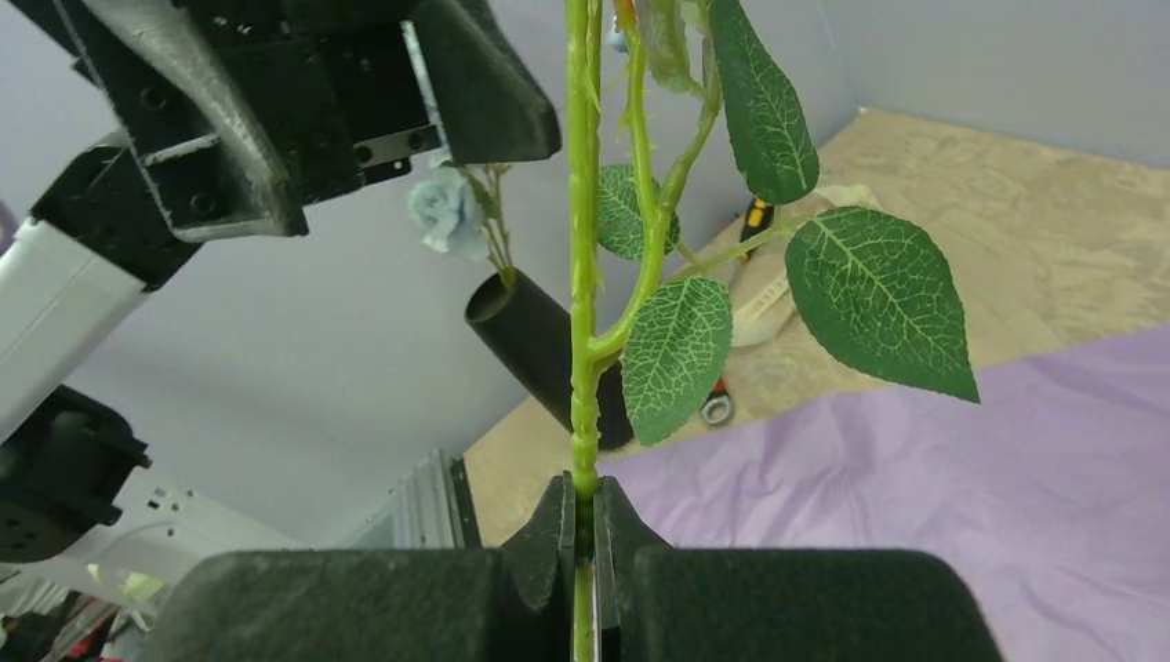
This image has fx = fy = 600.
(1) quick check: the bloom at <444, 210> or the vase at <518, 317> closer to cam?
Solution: bloom
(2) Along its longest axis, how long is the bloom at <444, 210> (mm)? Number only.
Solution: 68
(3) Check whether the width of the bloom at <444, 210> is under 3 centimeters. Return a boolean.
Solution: false
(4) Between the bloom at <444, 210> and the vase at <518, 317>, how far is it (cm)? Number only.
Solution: 12.7
